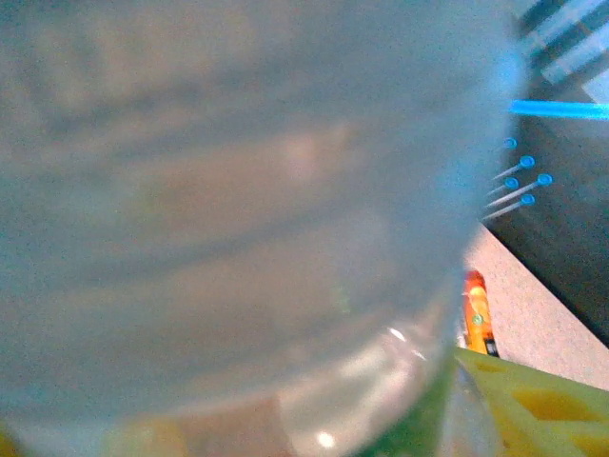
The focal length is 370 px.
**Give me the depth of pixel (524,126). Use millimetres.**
Roughly 485 mm.

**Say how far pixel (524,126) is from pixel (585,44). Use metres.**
I'd say 0.110 m.

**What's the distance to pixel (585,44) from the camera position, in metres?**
0.396 m.

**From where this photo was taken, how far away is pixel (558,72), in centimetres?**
Looks like 42.6 cm.

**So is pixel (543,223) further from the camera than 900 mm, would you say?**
No.

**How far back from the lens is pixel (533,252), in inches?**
Looks like 24.1 in.

